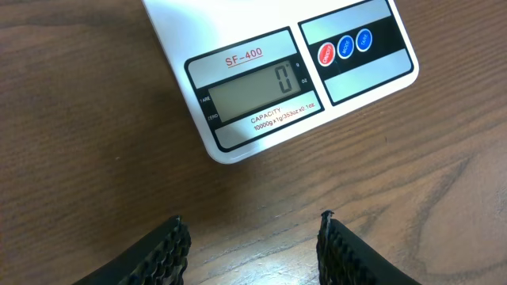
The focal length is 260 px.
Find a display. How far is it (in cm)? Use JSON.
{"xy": [254, 90], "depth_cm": 14.8}
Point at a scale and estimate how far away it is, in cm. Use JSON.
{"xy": [282, 62], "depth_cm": 15.3}
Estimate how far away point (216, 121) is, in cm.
14.2
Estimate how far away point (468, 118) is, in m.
0.189
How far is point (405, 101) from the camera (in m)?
0.182
